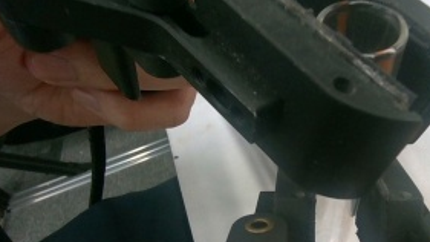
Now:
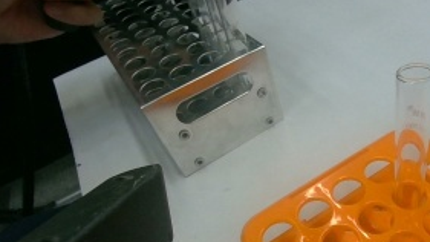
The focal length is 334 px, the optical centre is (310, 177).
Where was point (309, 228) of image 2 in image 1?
out of view
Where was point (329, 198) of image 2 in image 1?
out of view
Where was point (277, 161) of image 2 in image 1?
hidden
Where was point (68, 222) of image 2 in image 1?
on the gripper
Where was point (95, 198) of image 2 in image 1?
on the gripper
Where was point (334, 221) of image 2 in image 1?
out of view
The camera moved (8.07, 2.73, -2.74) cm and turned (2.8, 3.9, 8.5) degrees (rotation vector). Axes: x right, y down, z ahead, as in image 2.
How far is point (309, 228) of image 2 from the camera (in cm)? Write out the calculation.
Same point in image 1: out of view, so can't triangulate
Depth: about 17.0 cm
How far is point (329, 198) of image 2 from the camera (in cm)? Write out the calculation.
Same point in image 1: out of view, so can't triangulate
Depth: about 18.1 cm
